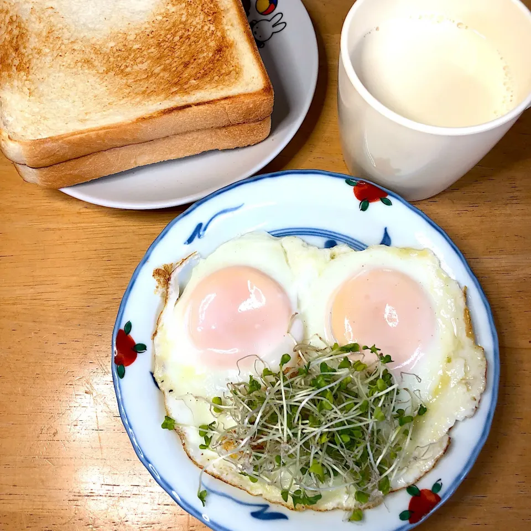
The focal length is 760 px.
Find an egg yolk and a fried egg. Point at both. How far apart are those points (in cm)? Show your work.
Egg yolk: pixel (384, 315), depth ≈ 33.0 cm
Fried egg: pixel (328, 313), depth ≈ 33.4 cm
Difference in the image plane ≈ 2.4 cm
Depth difference = 33.4 - 33.0 = 0.4 cm
Straight-line distance = √(difference in the image plane² + depth difference²) = √(2.4² + 0.4²) = 2.4 cm
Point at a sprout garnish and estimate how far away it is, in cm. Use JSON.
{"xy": [317, 426], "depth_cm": 31.3}
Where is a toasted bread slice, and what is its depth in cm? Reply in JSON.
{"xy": [145, 154], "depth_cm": 36.3}
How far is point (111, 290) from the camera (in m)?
0.371
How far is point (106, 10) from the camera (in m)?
0.375
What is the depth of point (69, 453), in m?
0.351
